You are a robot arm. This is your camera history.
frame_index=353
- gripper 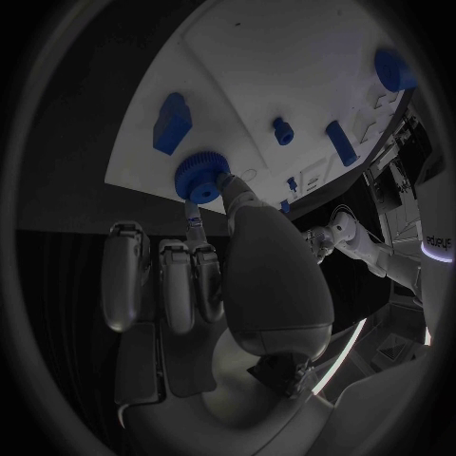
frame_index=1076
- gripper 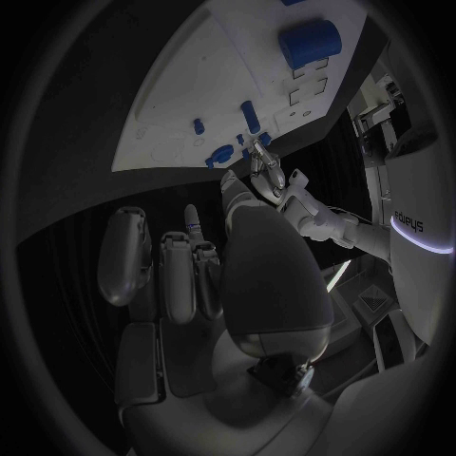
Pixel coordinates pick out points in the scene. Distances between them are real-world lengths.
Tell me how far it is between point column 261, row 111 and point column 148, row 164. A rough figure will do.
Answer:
232 millimeters.
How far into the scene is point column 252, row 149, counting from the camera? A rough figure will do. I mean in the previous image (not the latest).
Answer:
122 millimeters.
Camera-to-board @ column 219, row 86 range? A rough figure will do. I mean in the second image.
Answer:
106 millimeters.
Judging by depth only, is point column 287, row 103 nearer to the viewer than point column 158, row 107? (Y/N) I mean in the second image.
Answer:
N.
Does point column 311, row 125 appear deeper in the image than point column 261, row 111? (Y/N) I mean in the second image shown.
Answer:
Y.
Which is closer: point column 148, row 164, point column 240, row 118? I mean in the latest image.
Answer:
Point column 240, row 118.
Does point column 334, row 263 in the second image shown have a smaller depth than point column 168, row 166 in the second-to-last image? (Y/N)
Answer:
N.
